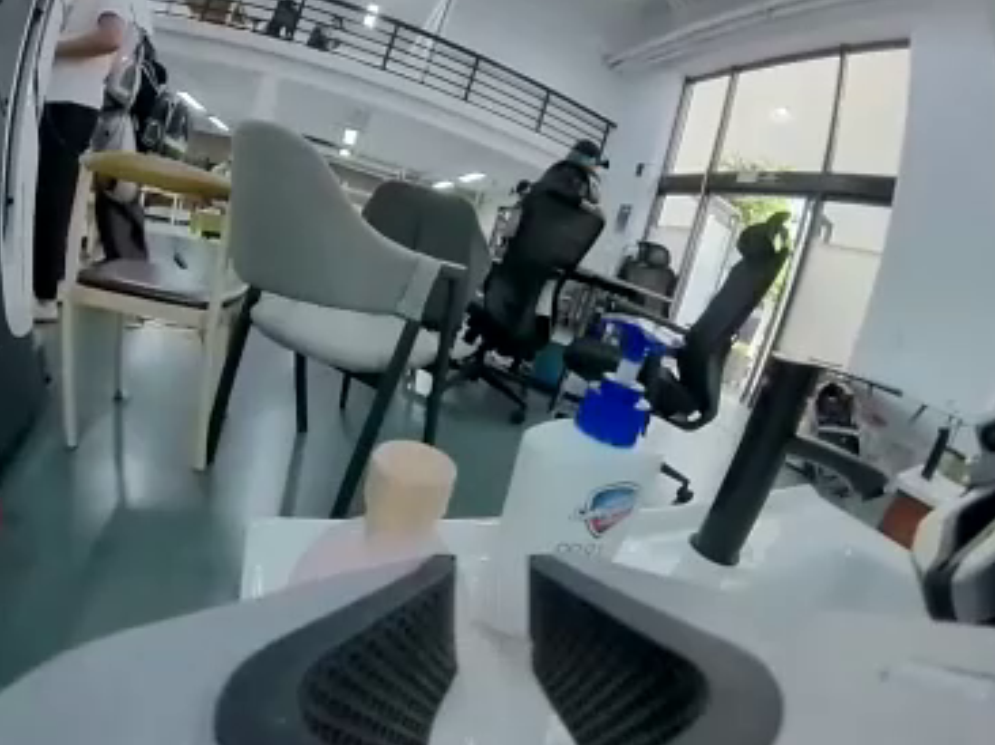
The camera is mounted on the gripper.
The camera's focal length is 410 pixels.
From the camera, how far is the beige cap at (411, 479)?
13.4 centimetres
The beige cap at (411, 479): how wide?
3.1 centimetres
